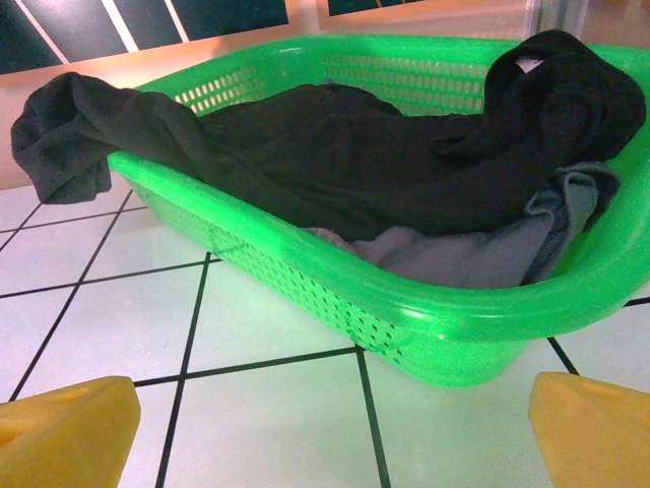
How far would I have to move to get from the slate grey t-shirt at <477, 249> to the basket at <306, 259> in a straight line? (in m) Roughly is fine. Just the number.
0.12
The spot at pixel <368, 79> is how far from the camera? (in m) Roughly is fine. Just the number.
0.38
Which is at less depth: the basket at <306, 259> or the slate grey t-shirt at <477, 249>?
basket
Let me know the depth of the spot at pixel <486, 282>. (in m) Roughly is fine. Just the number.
0.20
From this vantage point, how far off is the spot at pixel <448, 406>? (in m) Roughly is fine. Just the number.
0.19
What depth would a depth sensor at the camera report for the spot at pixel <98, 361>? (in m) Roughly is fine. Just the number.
0.24
